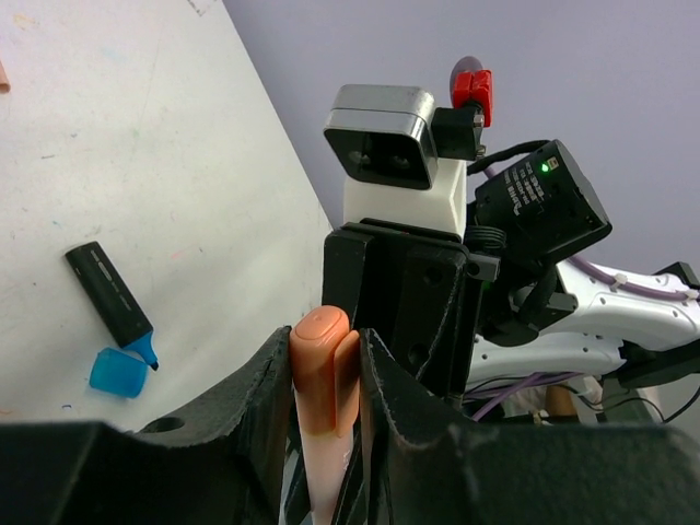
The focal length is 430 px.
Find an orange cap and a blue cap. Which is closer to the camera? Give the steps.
Orange cap: pixel (324, 349), depth ≈ 12.8 cm
Blue cap: pixel (117, 374), depth ≈ 27.5 cm
Depths: 12.8 < 27.5
Closer to the camera: orange cap
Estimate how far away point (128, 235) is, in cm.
33.0
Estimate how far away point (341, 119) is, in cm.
16.6
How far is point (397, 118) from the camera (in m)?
0.158
